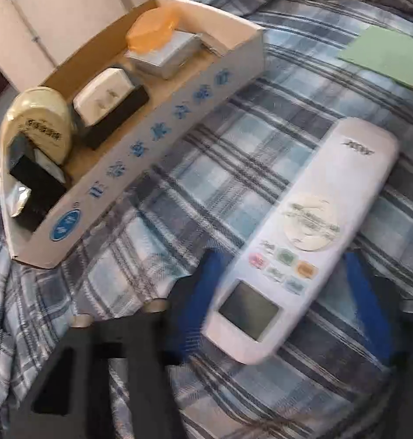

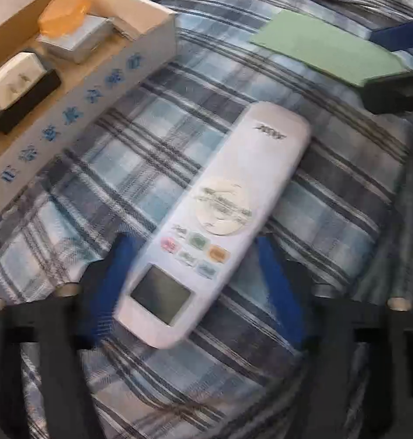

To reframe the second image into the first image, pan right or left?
left

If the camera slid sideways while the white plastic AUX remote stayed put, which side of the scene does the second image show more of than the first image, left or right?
right

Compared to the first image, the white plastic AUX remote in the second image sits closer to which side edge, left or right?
left

